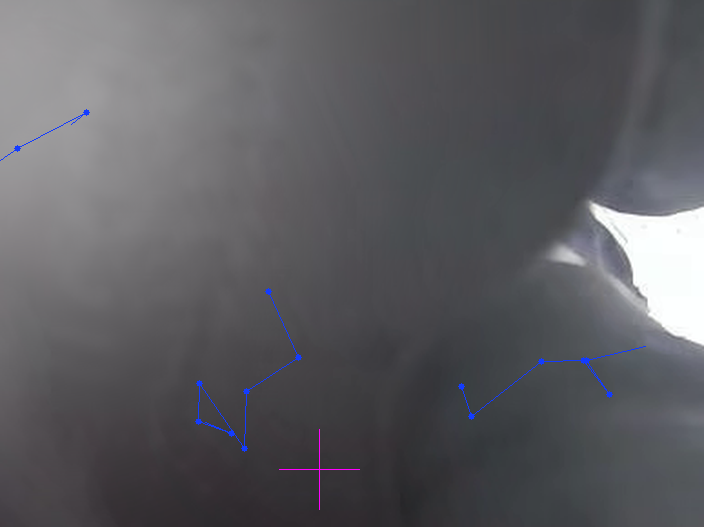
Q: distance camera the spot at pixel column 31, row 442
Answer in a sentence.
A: The spot at pixel column 31, row 442 sits about 0.06 m away.
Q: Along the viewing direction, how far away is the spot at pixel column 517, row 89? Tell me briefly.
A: Depth: 0.07 m.
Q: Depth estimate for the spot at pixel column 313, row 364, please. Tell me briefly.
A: Looks like 0.07 m.
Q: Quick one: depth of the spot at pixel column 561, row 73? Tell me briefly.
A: About 0.07 m.
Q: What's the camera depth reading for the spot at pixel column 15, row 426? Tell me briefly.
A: Depth: 0.06 m.
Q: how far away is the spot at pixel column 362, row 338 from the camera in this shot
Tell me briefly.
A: Roughly 0.07 m from the viewpoint.
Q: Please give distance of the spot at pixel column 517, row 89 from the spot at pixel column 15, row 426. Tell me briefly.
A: Estimated: 0.07 m.
